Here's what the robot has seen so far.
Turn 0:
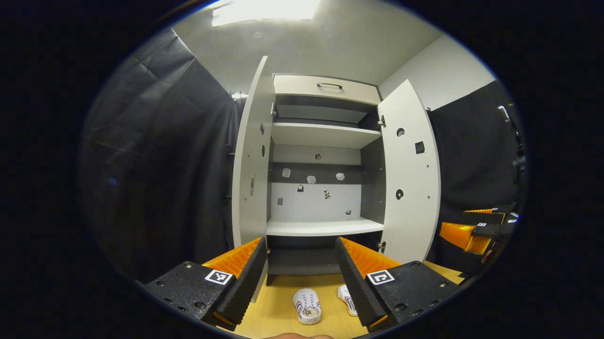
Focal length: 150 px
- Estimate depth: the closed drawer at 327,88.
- 584 millimetres.
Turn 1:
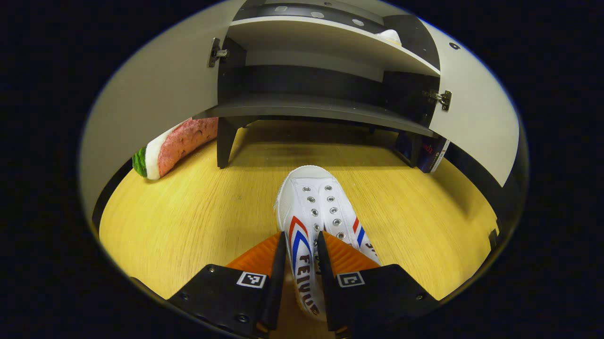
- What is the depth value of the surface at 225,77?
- 195 millimetres.
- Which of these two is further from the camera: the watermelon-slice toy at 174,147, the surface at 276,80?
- The surface at 276,80.
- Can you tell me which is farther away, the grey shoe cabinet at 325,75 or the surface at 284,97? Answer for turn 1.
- The grey shoe cabinet at 325,75.
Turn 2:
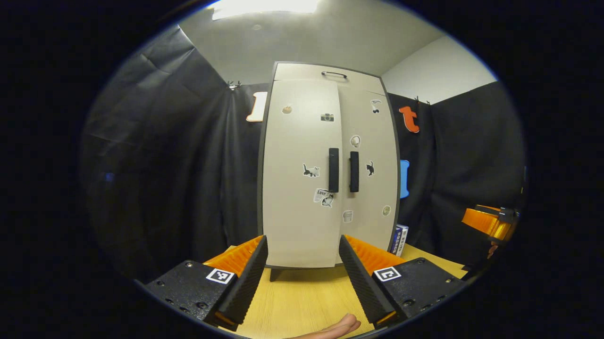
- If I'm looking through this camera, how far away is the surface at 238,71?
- 1047 millimetres.
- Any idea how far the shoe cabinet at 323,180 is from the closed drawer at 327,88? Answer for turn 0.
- 517 millimetres.
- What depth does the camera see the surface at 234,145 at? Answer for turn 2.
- 975 millimetres.
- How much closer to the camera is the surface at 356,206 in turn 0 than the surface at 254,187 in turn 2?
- 207 millimetres.
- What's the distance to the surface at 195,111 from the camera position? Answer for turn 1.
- 140 millimetres.
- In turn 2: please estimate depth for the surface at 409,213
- 876 millimetres.
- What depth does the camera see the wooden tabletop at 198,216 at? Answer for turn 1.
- 176 millimetres.
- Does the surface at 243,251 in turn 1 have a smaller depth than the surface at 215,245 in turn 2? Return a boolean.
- True
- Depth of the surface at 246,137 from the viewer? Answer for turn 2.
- 992 millimetres.
